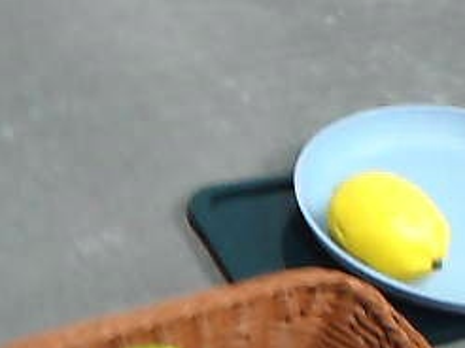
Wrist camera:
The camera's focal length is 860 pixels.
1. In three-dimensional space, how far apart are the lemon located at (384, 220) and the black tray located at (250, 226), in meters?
0.095 meters
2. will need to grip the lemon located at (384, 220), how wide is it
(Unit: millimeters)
71 millimeters
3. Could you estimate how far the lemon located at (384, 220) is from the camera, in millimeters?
468 millimeters
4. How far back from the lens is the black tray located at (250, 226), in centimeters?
53.0 centimeters
